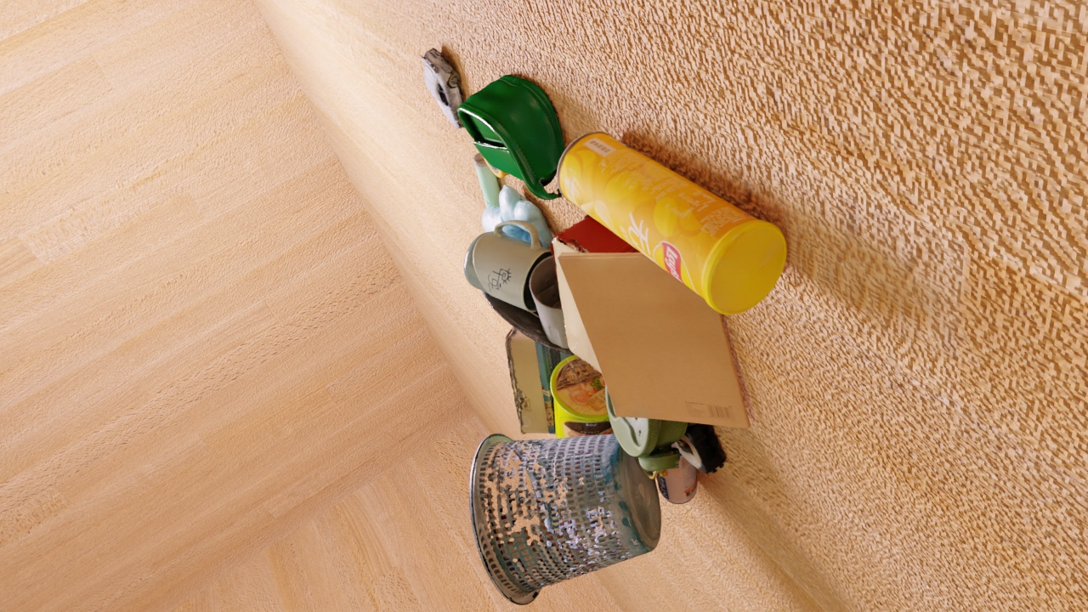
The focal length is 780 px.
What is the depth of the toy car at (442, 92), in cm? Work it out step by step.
Edge pixels: (430, 48), (461, 128)
True size across the line of sight ≈ 11.3 cm
Size in the image = √((461 - 430)² + (128 - 48)²) = 86 px
Depth = focal length × true size / size in the image = 780 × 11.3 / 86 = 102.5 cm
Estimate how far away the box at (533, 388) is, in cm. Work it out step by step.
Edge pixels: (538, 343), (521, 432)
True size across the line of sight ≈ 13.6 cm
Size in the image = √((538 - 521)² + (432 - 343)²) = 91 px
Depth = focal length × true size / size in the image = 780 × 13.6 / 91 = 116.6 cm
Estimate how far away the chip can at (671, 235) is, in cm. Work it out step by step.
Edge pixels: (558, 161), (777, 281)
True size across the line of sight ≈ 19.7 cm
Size in the image = √((777 - 558)² + (281 - 161)²) = 250 px
Depth = focal length × true size / size in the image = 780 × 19.7 / 250 = 61.5 cm
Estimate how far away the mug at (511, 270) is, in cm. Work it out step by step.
Edge pixels: (524, 220), (503, 302)
True size across the line of sight ≈ 11.0 cm
Size in the image = √((524 - 503)² + (302 - 220)²) = 85 px
Depth = focal length × true size / size in the image = 780 × 11.0 / 85 = 100.9 cm
